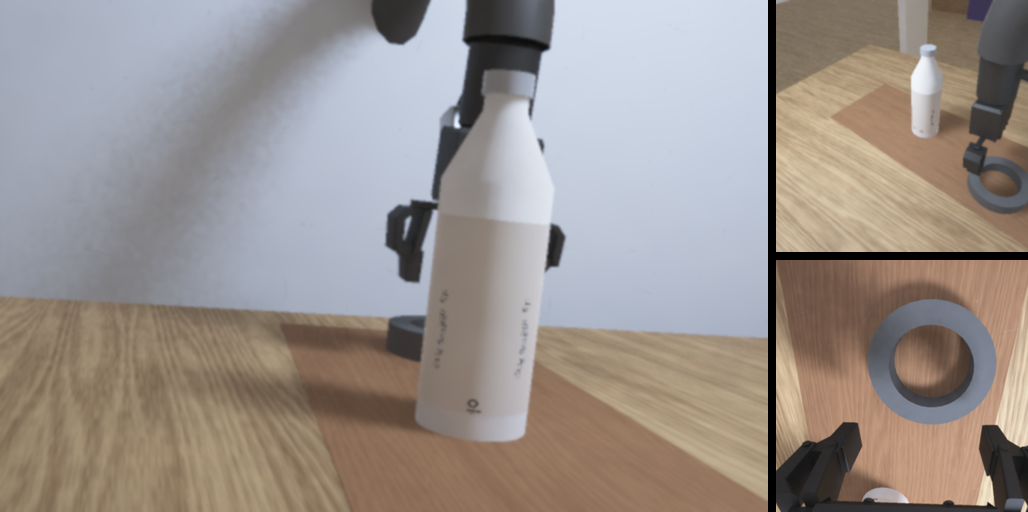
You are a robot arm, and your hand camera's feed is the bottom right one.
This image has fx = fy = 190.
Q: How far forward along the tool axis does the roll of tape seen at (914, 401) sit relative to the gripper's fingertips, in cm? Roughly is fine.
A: 5
